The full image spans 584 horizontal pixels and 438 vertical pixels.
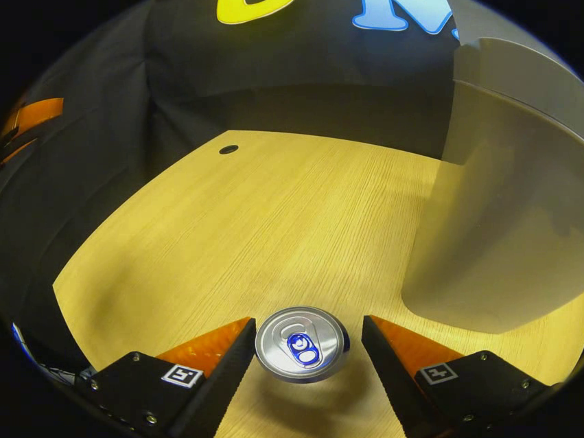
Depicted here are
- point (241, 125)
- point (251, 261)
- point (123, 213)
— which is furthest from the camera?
point (241, 125)

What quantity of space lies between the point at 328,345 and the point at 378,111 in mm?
493

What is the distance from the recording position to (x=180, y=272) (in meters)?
0.272

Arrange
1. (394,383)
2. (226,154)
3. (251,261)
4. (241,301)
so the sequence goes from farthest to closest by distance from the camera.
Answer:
(226,154) > (251,261) > (241,301) > (394,383)

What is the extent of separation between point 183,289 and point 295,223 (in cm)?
18.9

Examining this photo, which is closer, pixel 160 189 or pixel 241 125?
pixel 160 189

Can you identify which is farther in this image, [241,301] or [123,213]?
[123,213]

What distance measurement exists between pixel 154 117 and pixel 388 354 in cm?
93.7

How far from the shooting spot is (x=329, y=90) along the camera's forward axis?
1.371 feet

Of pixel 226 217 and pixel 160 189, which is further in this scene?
pixel 160 189

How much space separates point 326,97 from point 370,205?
322 millimetres

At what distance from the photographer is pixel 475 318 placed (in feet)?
0.463

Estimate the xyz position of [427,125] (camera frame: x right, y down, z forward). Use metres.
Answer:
(0.286, -0.235, 0.371)

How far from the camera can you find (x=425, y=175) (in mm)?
368

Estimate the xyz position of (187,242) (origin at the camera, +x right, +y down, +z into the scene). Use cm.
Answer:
(-16.4, 3.9, 31.2)

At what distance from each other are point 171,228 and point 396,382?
384 mm

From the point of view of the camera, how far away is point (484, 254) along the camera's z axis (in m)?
0.098

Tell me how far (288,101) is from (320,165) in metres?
0.236

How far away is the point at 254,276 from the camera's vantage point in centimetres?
25.8

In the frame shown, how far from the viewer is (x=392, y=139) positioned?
17.43 inches

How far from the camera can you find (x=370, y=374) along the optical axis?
0.505 feet

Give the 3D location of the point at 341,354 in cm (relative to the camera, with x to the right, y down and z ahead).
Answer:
(2.8, 8.9, 10.3)

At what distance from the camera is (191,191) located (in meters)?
0.415
